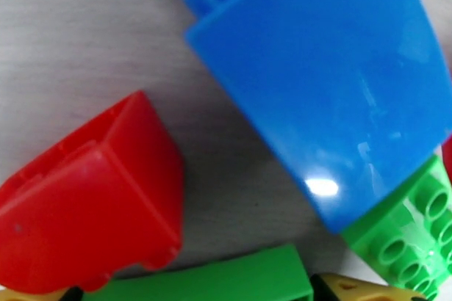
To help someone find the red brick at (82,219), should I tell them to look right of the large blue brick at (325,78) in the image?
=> No.
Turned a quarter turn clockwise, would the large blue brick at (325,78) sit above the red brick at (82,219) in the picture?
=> No.
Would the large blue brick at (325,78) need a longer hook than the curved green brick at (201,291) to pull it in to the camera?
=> No.
